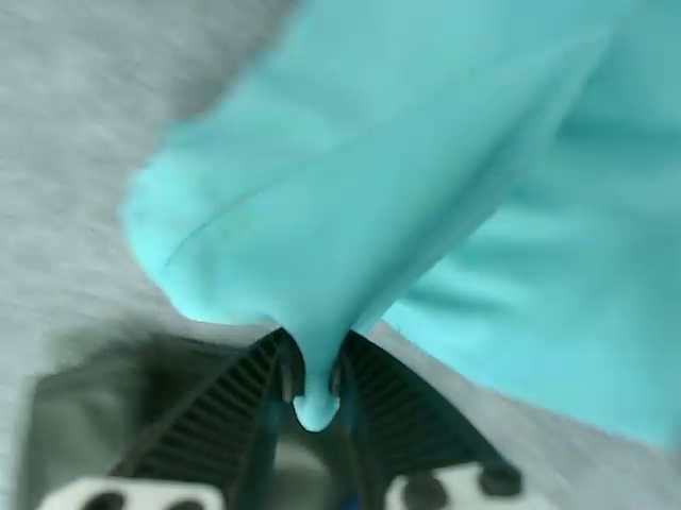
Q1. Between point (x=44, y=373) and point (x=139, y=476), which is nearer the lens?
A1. Point (x=139, y=476), I think.

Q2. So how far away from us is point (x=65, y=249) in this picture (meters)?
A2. About 0.255 meters from the camera.

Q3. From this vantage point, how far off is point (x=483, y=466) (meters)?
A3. Roughly 0.080 meters.

